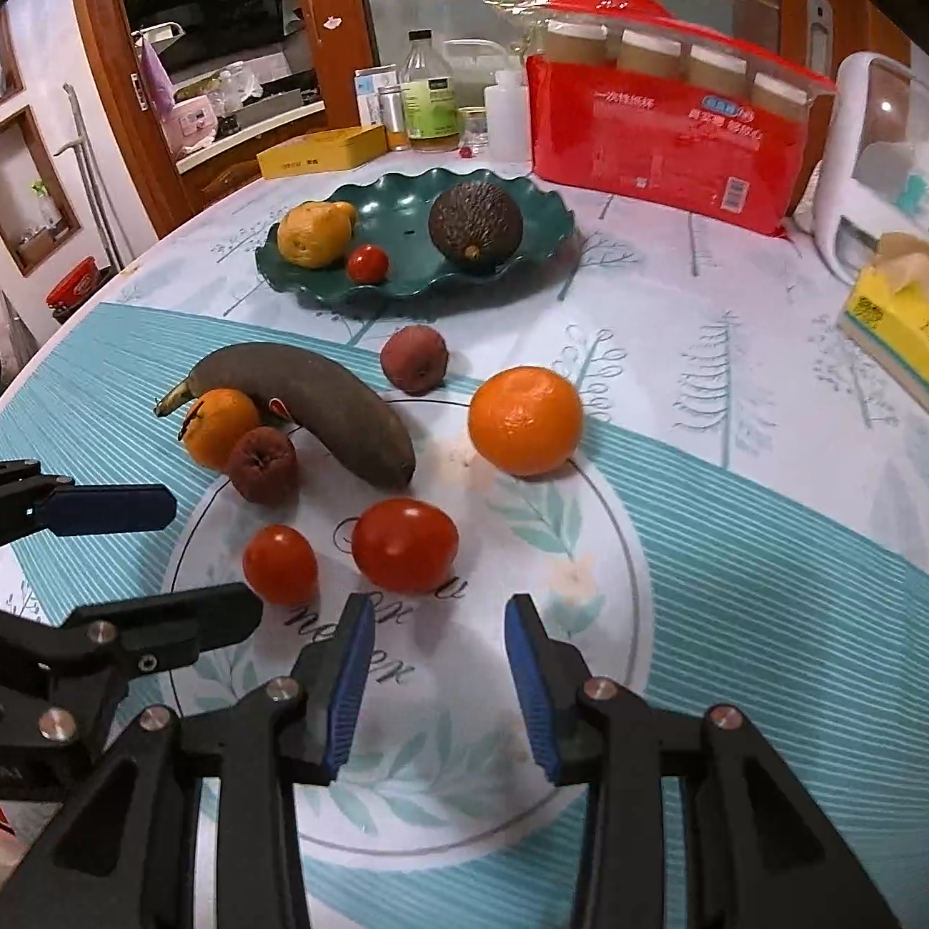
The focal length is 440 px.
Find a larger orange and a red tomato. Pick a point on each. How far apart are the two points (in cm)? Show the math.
Larger orange: pixel (526, 414), depth ≈ 15.3 cm
Red tomato: pixel (406, 540), depth ≈ 13.9 cm
Offset across the image ≈ 6.0 cm
Depth offset = 15.3 - 13.9 = 1.4 cm
Total distance = sqrt(offset across the image^2 + depth offset^2) = sqrt(6.0^2 + 1.4^2) = 6.2 cm
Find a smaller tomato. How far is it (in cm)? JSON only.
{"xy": [366, 266], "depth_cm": 24.6}
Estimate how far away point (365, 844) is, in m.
0.11
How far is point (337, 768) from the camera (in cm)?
6.8
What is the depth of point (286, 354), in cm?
18.9
